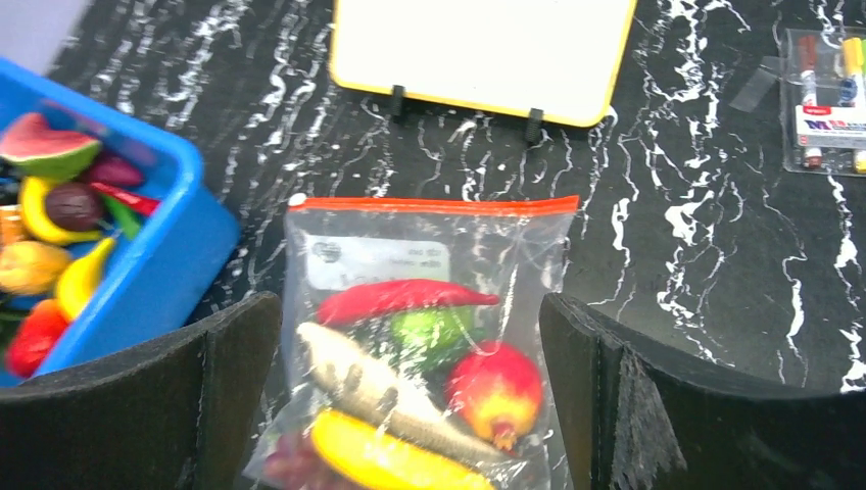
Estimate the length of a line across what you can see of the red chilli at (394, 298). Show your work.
Physical size: about 12.7 cm
Endpoints: (318, 309), (470, 288)
Size in pixels = sqrt((470 - 318)^2 + (309 - 288)^2) = 153 px
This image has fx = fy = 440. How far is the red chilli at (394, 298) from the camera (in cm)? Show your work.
Distance = focal length * physical size / size in pixels = 440 * 12.7 / 153 = 36.5 cm
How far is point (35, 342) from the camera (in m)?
0.417
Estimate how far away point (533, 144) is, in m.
0.452
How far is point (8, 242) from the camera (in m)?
0.475
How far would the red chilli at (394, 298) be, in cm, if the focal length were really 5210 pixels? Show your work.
Distance = focal length * physical size / size in pixels = 5210 * 12.7 / 153 = 432.5 cm
